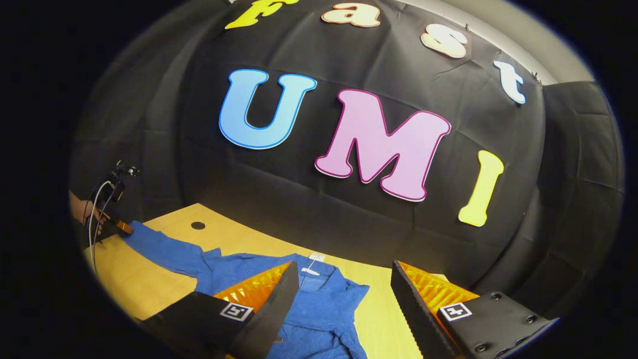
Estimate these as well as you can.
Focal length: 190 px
[request] Measure the point at x=242, y=236 to the point at x=266, y=138, straight line.
(A) 0.04 metres
(B) 0.39 metres
(C) 0.09 metres
(D) 0.19 metres
[reply] B
[request] From the camera, how far is the point at x=343, y=134?
(A) 0.17 metres
(B) 0.94 metres
(C) 0.30 metres
(D) 0.53 metres
[reply] D
[request] Depth estimate for the point at x=421, y=260, please.
(A) 0.34 metres
(B) 0.20 metres
(C) 0.57 metres
[reply] C
[request] Give me the depth of the point at x=336, y=91.
(A) 0.98 metres
(B) 0.52 metres
[reply] B
[request] How far is the point at x=422, y=241 from where the picture was taken?
(A) 0.82 metres
(B) 1.23 metres
(C) 0.55 metres
[reply] C
[request] Range to the point at x=242, y=236?
(A) 0.60 metres
(B) 0.92 metres
[reply] A
[request] Say the depth of the point at x=230, y=140.
(A) 0.93 metres
(B) 0.59 metres
(C) 0.23 metres
(D) 0.37 metres
[reply] B
